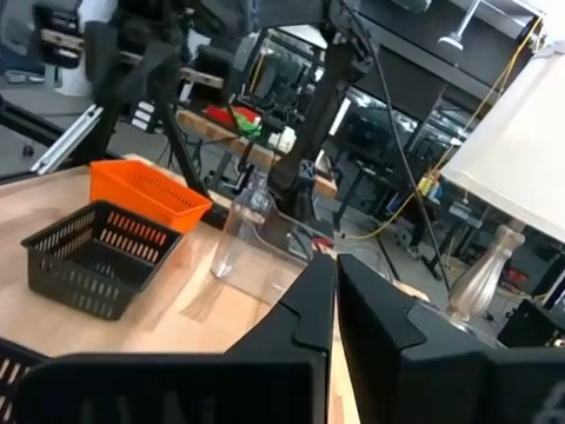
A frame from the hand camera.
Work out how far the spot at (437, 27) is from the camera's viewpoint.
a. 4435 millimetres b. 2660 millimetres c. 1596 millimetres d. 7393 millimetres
a
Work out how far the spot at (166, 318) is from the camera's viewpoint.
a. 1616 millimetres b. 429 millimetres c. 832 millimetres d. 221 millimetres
b
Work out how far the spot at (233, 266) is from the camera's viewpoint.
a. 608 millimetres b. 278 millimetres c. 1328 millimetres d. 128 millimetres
a
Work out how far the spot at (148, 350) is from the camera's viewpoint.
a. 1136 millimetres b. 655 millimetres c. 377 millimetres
c
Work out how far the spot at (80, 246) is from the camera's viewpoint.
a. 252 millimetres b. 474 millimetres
b
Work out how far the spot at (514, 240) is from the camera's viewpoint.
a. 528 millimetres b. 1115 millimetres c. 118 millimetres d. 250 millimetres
a
